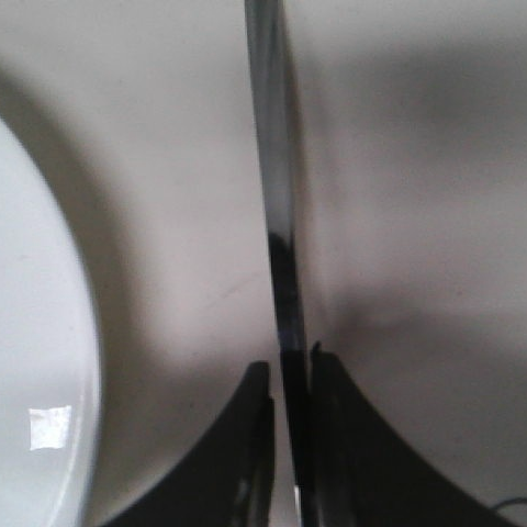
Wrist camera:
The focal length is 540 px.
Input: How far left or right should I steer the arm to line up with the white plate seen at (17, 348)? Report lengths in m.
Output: Left by 0.070 meters
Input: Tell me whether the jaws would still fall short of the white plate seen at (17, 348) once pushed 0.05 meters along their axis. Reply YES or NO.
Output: NO
